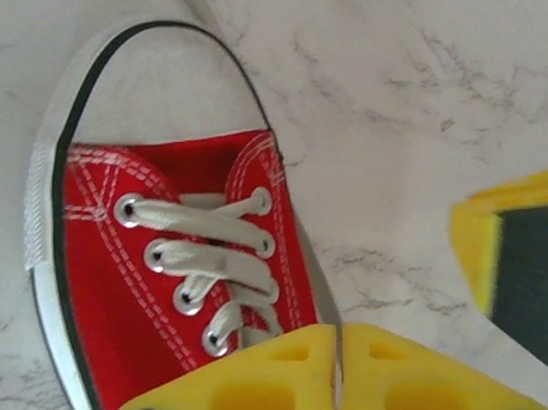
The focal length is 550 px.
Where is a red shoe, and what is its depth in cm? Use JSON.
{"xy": [167, 256], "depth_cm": 16.5}
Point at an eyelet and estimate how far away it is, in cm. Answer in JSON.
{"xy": [124, 211], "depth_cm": 16.8}
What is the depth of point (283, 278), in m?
0.19
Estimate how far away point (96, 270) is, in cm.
16.3
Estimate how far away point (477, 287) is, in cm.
17.4
